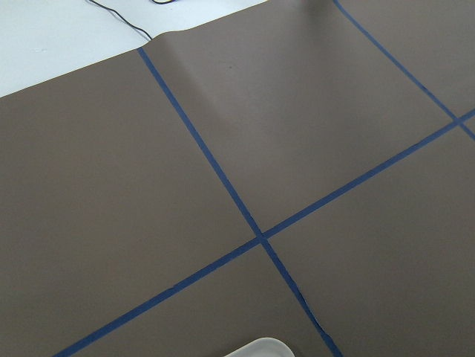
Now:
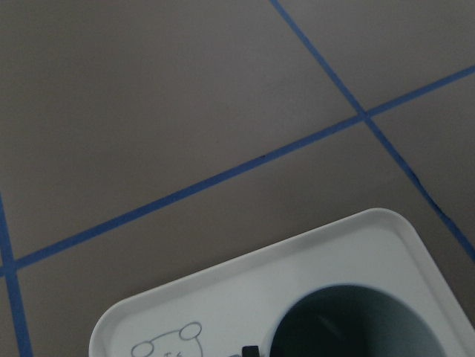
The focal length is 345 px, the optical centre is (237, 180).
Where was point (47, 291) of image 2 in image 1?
out of view
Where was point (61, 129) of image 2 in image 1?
out of view
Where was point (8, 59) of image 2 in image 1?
out of view
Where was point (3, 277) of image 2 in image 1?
out of view
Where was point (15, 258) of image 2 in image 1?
out of view
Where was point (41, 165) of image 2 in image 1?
out of view
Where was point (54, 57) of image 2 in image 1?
out of view
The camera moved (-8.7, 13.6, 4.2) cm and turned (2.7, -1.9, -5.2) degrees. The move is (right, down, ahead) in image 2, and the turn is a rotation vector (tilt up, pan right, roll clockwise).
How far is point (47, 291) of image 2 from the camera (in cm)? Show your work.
Match in image 1: out of view, so can't triangulate
Estimated depth: about 29.3 cm
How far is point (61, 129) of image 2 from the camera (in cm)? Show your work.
Match in image 1: out of view, so can't triangulate
Estimated depth: about 35.9 cm
